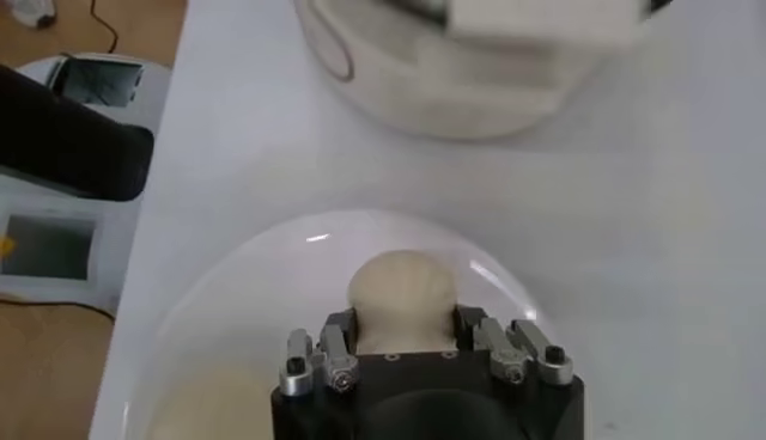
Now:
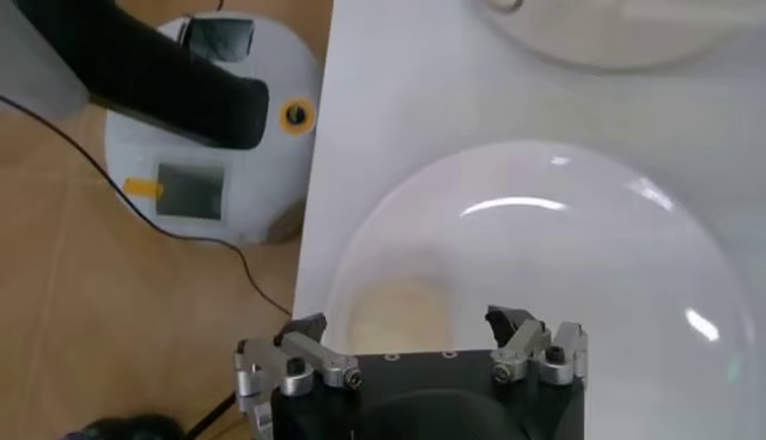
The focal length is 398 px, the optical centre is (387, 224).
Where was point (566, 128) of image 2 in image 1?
[408, 196]
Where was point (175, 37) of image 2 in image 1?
[44, 77]
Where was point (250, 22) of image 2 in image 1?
[138, 67]
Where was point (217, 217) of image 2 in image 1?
[82, 276]
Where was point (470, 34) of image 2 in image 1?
[316, 99]
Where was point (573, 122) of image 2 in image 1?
[415, 190]
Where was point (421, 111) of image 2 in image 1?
[261, 175]
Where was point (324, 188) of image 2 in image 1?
[145, 257]
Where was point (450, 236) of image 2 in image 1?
[283, 311]
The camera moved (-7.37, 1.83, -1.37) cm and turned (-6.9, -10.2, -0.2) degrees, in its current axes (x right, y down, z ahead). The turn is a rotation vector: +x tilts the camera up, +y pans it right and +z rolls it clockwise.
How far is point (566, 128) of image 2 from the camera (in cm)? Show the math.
Match in image 1: (408, 196)
Lens distortion: small
With the camera's turn undone = (408, 196) rotated by (6.9, 10.2, 0.2) degrees = (482, 146)
Shift in x = 482 − 566 = -84 px
Pixels from centre = 482 − 387 = 95 px
Depth = (focal length × move right − pixels from centre × move ahead) ÷ shift = (398 × (-7.37) − 95 × (-1.37)) ÷ (-84) = (-2933.26 − (-130.15)) ÷ (-84) = -2803.11 ÷ (-84) = 33.4 cm
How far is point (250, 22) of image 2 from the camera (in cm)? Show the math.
Match in image 1: (138, 67)
Lens distortion: small
With the camera's turn undone = (138, 67) rotated by (6.9, 10.2, 0.2) degrees = (218, 25)
Shift in x = 218 − 250 = -32 px
Pixels from centre = 218 − 387 = -169 px
Depth = (focal length × move right − pixels from centre × move ahead) ÷ shift = (398 × (-7.37) − (-169) × (-1.37)) ÷ (-32) = (-2933.26 − 231.53) ÷ (-32) = -3164.79 ÷ (-32) = 98.9 cm
